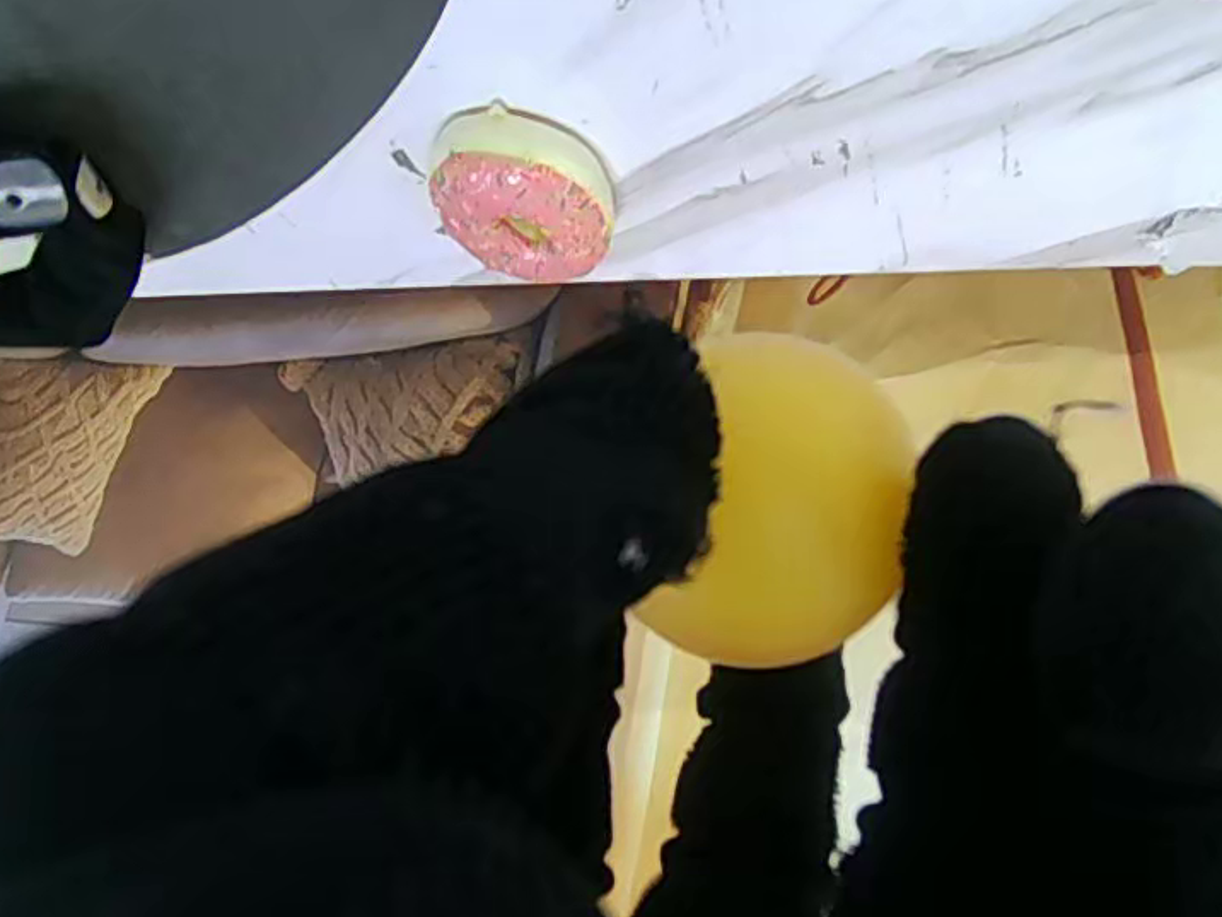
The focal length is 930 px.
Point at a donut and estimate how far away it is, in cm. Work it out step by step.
Location: (523, 195)
Edges: (435, 163), (610, 230)
Size in pixels = sqrt((610 - 435)^2 + (230 - 163)^2) = 187 px
True size ≈ 8.1 cm
Depth = focal length * true size / size in pixels = 930 * 8.1 / 187 = 40.3 cm
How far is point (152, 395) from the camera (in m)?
0.80
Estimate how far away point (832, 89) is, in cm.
35.5
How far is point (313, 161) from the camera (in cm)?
25.5
